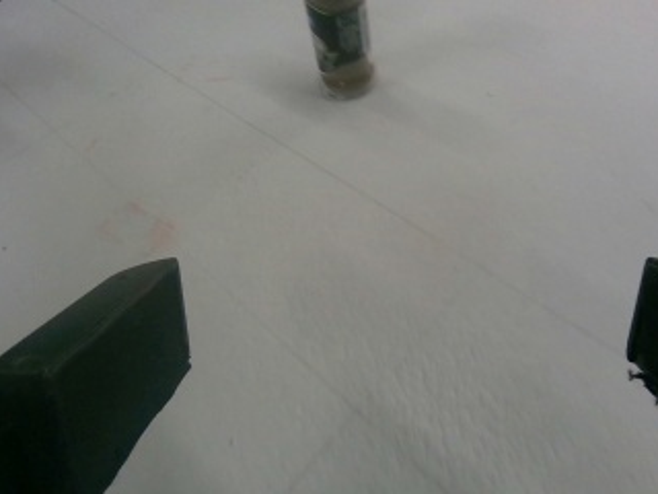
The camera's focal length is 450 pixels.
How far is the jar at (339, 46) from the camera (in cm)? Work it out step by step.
Real size ~ 3.6 cm
Edge pixels: (315, 49), (369, 43)
Apparent size = sqrt((369 - 315)**2 + (49 - 43)**2) = 54 px
Depth = focal length * real size / apparent size = 450 * 3.6 / 54 = 30.0 cm
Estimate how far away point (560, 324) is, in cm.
20.5
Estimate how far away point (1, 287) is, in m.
0.251
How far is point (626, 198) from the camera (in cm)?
24.1
